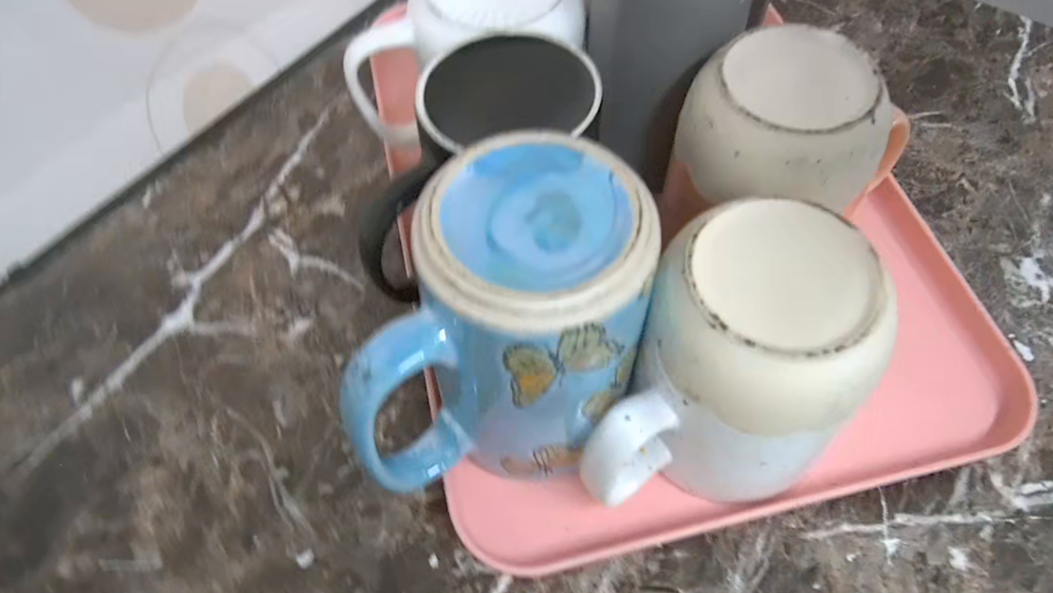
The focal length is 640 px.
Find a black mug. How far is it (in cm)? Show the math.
Pixel: (514, 81)
Opposite edges: (359, 243), (565, 43)
Apparent span = sqrt((565 - 359)^2 + (243 - 43)^2) = 287 px
True span: about 12.3 cm
Distance = focal length * true span / apparent span = 640 * 12.3 / 287 = 27.4 cm
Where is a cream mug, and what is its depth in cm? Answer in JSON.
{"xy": [792, 124], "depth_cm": 25.4}
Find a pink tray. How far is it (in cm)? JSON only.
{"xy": [950, 409], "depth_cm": 29.5}
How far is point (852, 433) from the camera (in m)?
0.292
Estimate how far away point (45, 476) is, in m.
0.304
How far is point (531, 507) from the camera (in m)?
0.283
